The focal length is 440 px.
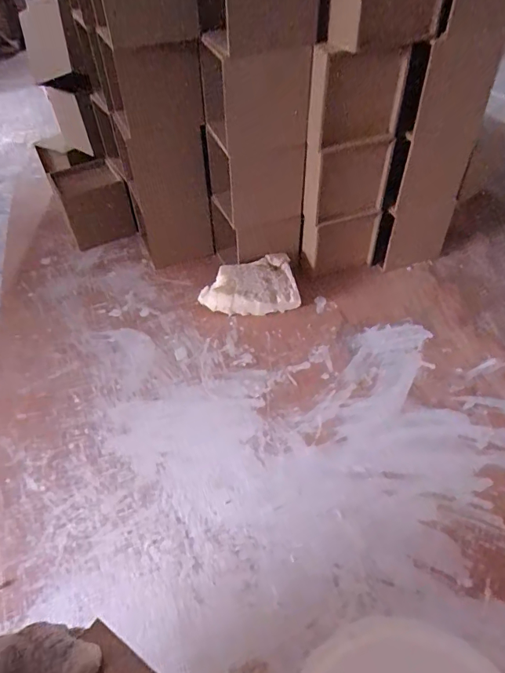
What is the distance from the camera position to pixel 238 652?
1.233 ft

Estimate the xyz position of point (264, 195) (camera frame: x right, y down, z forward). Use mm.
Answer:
(21, -239, 746)

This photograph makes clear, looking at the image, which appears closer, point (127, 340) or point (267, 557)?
point (267, 557)

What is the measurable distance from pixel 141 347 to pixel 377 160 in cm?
41.9

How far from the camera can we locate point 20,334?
0.680m

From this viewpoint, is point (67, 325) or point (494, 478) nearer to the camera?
point (494, 478)

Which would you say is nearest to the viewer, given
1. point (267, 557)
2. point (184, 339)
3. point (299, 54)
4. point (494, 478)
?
point (267, 557)

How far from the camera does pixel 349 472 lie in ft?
1.592

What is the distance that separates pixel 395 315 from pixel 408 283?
0.245ft

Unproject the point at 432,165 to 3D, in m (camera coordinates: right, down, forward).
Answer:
(0.254, -0.242, 0.619)

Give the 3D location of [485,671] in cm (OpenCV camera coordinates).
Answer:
(16.7, 23.9, 31.4)

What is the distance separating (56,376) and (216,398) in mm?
227

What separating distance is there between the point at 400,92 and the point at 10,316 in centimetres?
66.7

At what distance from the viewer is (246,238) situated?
79.6cm

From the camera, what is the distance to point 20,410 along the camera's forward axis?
567 mm

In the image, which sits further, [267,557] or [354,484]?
[354,484]

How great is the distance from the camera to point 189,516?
0.459 meters

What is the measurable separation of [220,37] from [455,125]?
0.328m

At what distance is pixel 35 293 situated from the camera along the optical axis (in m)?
0.751

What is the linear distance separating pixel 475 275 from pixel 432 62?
0.327 metres

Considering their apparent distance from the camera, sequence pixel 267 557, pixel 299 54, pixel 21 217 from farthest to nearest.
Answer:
1. pixel 21 217
2. pixel 299 54
3. pixel 267 557

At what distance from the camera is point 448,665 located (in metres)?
0.315

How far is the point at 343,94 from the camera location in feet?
1.669
